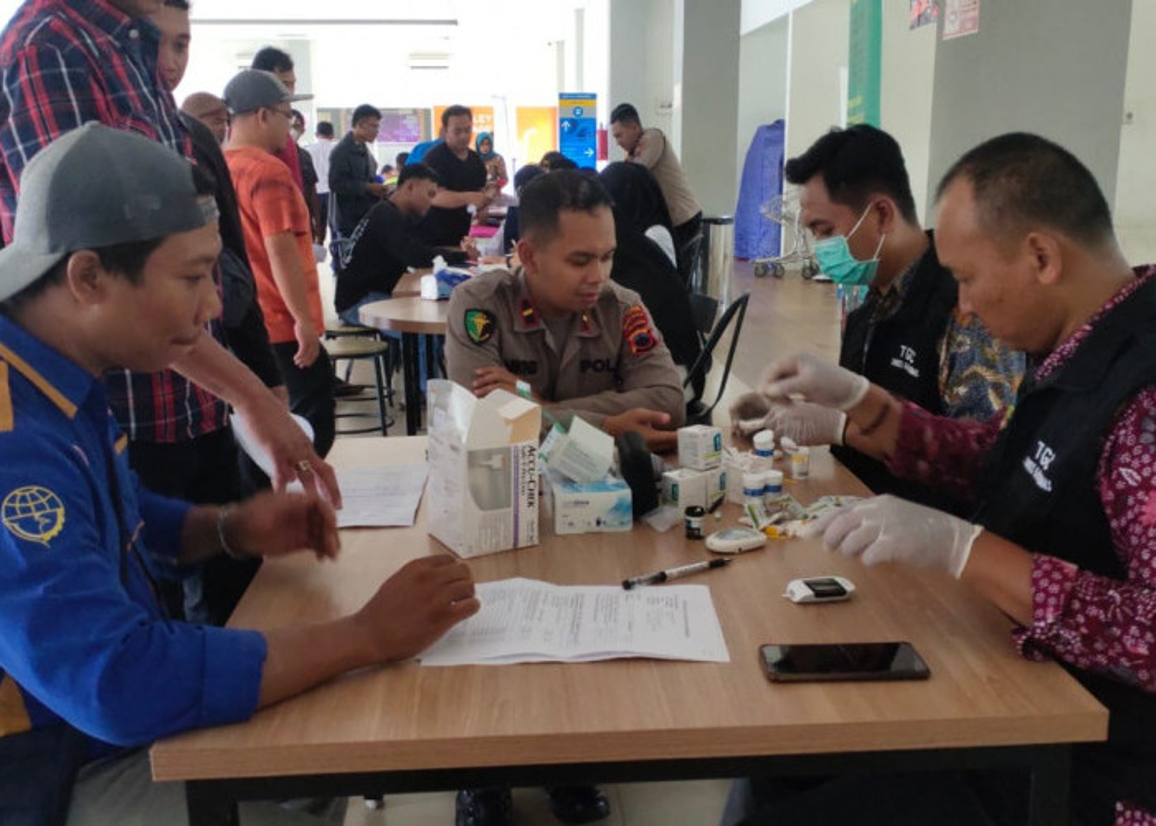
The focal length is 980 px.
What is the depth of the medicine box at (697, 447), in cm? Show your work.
Opposite edges: (700, 425), (700, 470)
Physical size: about 7.7 cm
Size in pixels = 470 - 425 = 45 px
Distance from the camera = focal length * physical size / size in pixels = 980 * 7.7 / 45 = 167.7 cm
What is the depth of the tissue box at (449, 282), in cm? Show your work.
Opposite edges: (421, 279), (469, 278)
Physical size: about 19.8 cm
Size in pixels = sqrt((469 - 421)^2 + (279 - 278)^2) = 48 px
Distance from the camera = focal length * physical size / size in pixels = 980 * 19.8 / 48 = 404.2 cm
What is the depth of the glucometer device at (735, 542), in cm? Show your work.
Opposite edges: (705, 544), (766, 536)
Physical size: about 9.1 cm
Size in pixels = sqrt((766 - 705)^2 + (544 - 536)^2) = 62 px
Distance from the camera = focal length * physical size / size in pixels = 980 * 9.1 / 62 = 143.8 cm
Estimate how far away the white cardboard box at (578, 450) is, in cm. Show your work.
Opposite edges: (539, 449), (616, 450)
Physical size: about 12.2 cm
Size in pixels = sqrt((616 - 539)^2 + (450 - 449)^2) = 77 px
Distance from the camera = focal length * physical size / size in pixels = 980 * 12.2 / 77 = 155.3 cm
